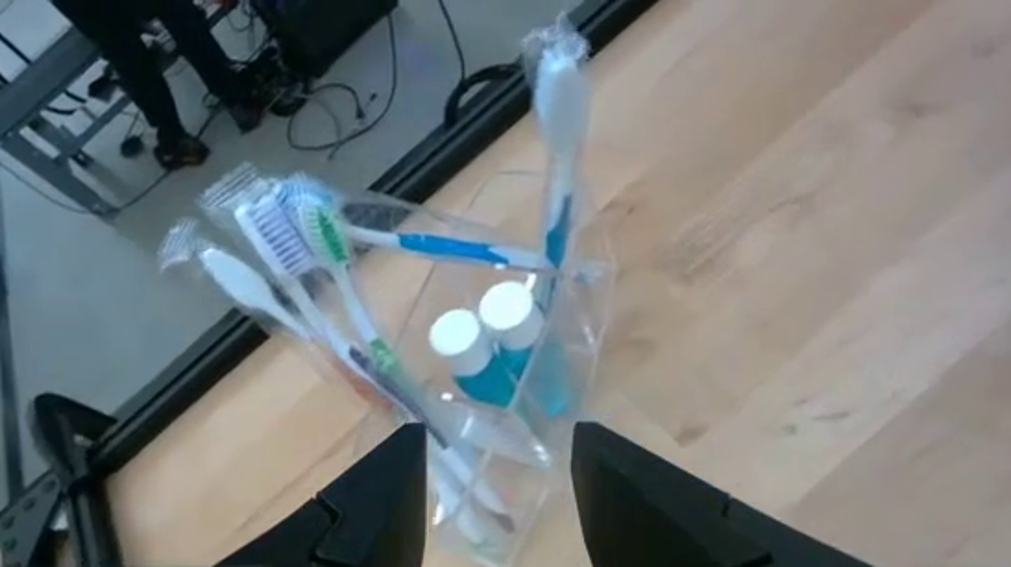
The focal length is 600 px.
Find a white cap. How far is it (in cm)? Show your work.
Position in the image: (512, 316)
Opposite edges: (490, 289), (535, 340)
Size in the image = sqrt((535 - 490)**2 + (340 - 289)**2) = 68 px
Real size ~ 2.8 cm
Depth = focal length * real size / size in the image = 600 * 2.8 / 68 = 24.7 cm
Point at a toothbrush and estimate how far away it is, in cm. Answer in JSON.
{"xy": [560, 82], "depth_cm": 17.8}
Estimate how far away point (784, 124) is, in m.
0.34
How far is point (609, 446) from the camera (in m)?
0.09
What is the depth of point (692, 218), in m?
0.34
